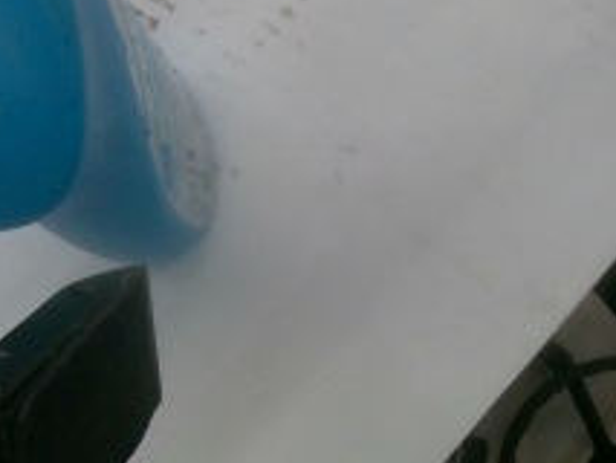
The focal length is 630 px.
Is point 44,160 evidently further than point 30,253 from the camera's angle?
No

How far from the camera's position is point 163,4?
0.289m

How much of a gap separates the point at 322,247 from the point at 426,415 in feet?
0.285

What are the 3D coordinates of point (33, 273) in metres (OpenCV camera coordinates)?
(-0.119, 0.019, 0.281)

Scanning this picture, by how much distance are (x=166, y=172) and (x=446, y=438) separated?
0.546 ft

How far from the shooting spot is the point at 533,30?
283 mm

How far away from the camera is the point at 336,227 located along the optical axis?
0.913 ft

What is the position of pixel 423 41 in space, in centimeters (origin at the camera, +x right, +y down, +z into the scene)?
(5.3, -8.6, 28.4)

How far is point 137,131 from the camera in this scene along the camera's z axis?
169mm

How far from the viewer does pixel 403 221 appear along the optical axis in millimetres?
278

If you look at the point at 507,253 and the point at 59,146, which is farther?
the point at 507,253

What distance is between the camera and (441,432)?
0.269m

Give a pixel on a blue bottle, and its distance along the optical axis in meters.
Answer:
(13, 94), 0.121 meters

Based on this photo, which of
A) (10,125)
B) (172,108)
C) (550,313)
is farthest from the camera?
(550,313)

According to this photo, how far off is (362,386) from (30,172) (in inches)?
7.17

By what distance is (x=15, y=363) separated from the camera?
0.072 m

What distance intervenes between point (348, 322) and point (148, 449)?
10.2cm

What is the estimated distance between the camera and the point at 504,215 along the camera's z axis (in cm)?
27.6
